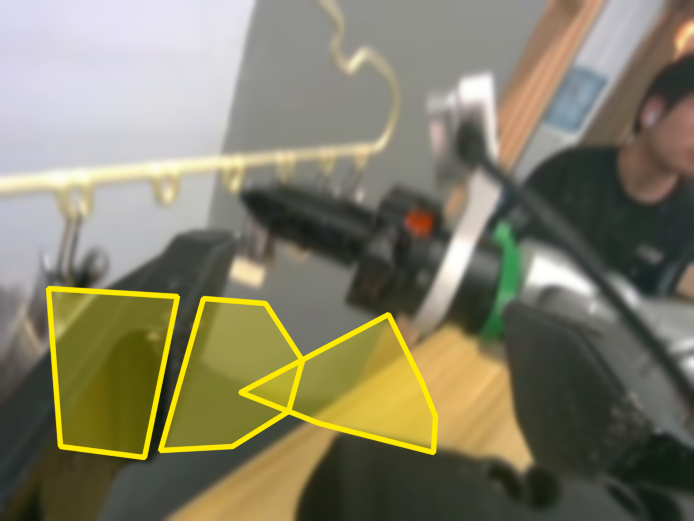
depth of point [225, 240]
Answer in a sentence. I'd say 90 mm.
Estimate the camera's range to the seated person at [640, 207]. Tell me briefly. Close to 870 mm.
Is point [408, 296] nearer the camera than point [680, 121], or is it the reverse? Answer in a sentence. That's point [408, 296].
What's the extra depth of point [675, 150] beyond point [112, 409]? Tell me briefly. Roughly 731 mm.
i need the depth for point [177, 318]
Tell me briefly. Close to 65 mm.
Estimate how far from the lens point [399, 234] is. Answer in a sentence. Its depth is about 189 mm.
